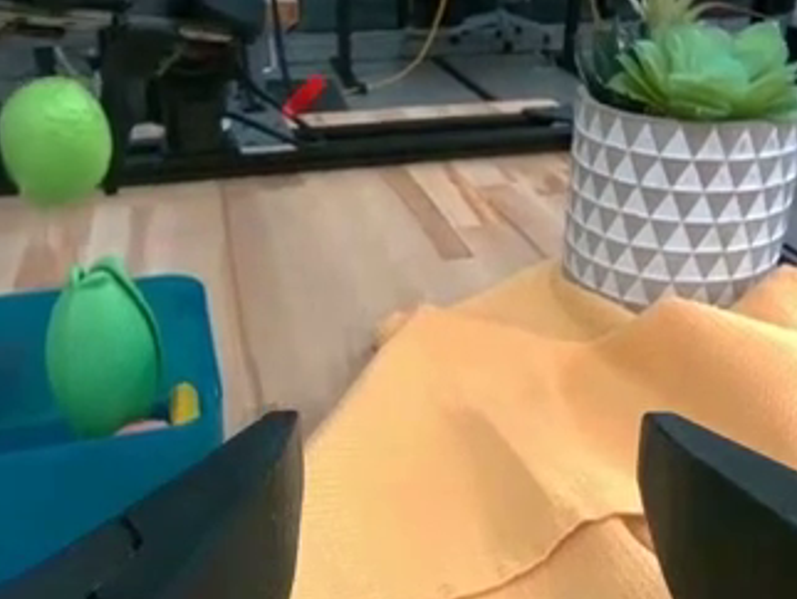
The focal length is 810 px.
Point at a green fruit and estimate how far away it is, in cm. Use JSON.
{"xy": [55, 134], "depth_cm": 32.3}
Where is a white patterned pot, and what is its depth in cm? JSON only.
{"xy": [681, 186], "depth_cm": 42.7}
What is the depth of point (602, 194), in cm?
45.7
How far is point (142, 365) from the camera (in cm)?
32.9
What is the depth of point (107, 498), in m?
0.283
